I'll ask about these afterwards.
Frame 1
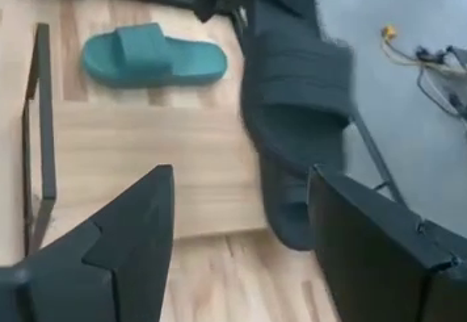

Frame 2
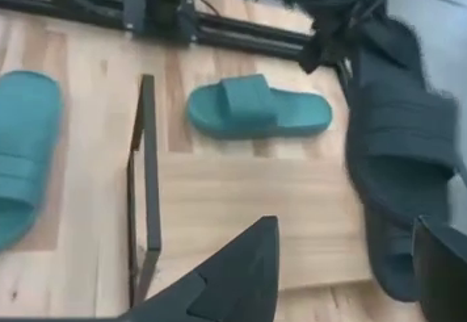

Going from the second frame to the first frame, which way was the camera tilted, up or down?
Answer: down
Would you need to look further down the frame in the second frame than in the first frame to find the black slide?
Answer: yes
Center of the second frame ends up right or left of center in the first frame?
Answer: left
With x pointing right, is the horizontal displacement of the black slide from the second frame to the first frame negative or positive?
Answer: negative
